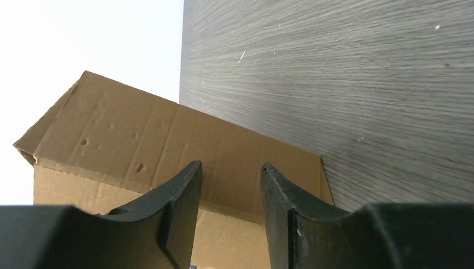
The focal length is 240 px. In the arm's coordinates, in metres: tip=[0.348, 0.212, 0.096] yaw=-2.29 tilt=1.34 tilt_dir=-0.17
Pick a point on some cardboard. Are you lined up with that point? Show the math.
Cardboard: pixel (115, 137)
Where the gripper would land if lowered vertically: (331, 165)
Error right in the picture ~ -0.023 m
Error up in the picture ~ 0.017 m
Picture right, in the arm's axes = (cos(yaw), sin(yaw)) = (cos(-2.29), sin(-2.29)) = (-0.659, -0.752)
Picture up, in the arm's axes = (-sin(yaw), cos(yaw)) = (0.752, -0.659)
Move = error right * picture right + error up * picture up = -0.023 * (-0.659, -0.752) + 0.017 * (0.752, -0.659) = (0.028, 0.006) m
Goal = tip + move = (0.348, 0.212) + (0.028, 0.006) = (0.376, 0.218) m
Length of the move = sqrt(0.028**2 + 0.006**2) = 0.029 m
Lined up (within 0.02 m)? 0.029 >= 0.02, so no
